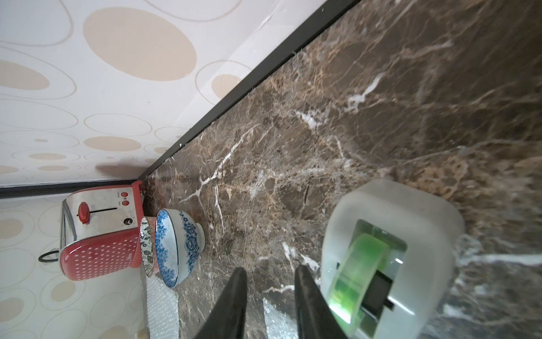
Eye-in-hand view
How far apart, point to point, are the surface at (148, 251) and the surface at (300, 87)? Tell me briefly. Best guess: 48.0 centimetres.
Depth reading at the surface at (168, 112)? Tell me briefly. Around 34.9 centimetres.
I need the actual distance from the surface at (174, 177) to the surface at (89, 328), not the on-screen one. Tell me briefly. 69.7 centimetres or so.
The surface at (294, 260) vs the surface at (432, 28), which is nearer the lens? Tell me briefly. Going with the surface at (432, 28).
Which is nearer in depth, the surface at (174, 177) or the surface at (300, 87)? Tell me briefly. That's the surface at (300, 87).
Can you tell if the surface at (148, 251) is more than 65 centimetres away from the camera? Answer yes or no. no
Distance between the surface at (432, 28) and the surface at (294, 260) please
Tell me briefly. I get 19.5 centimetres.
